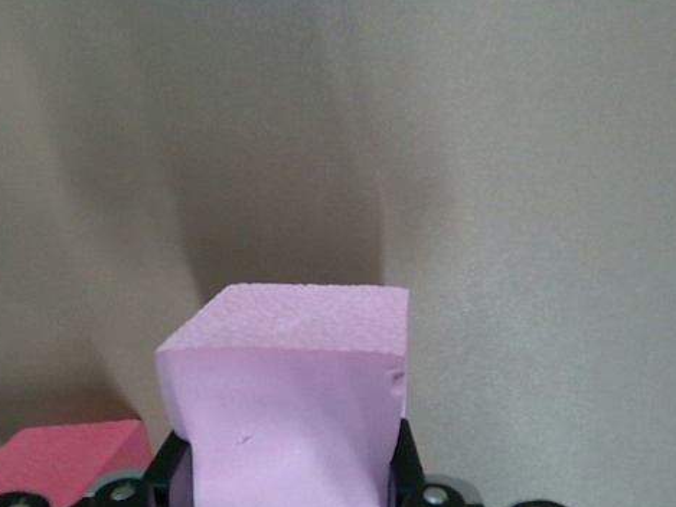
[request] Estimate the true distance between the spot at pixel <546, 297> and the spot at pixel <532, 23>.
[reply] 9.8 centimetres
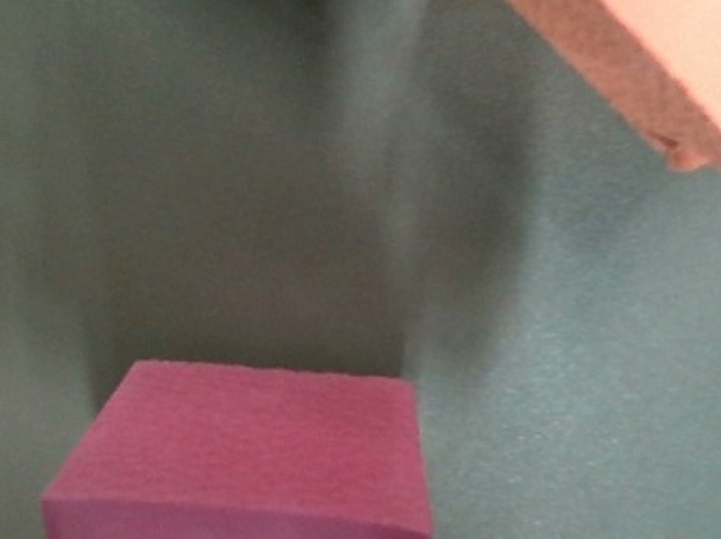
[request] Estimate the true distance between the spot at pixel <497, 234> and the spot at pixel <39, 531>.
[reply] 13.1 centimetres
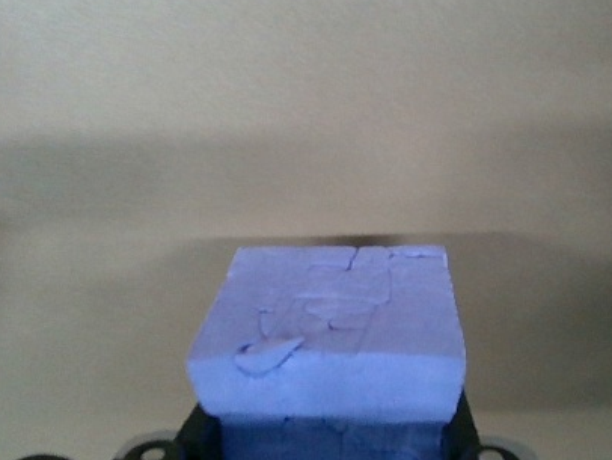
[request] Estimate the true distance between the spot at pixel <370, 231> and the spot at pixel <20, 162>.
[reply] 12.8 centimetres
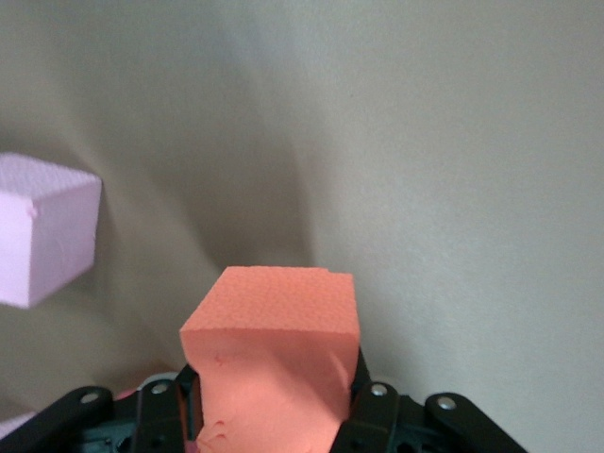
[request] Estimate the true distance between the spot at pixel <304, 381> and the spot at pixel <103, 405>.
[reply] 6.0 centimetres
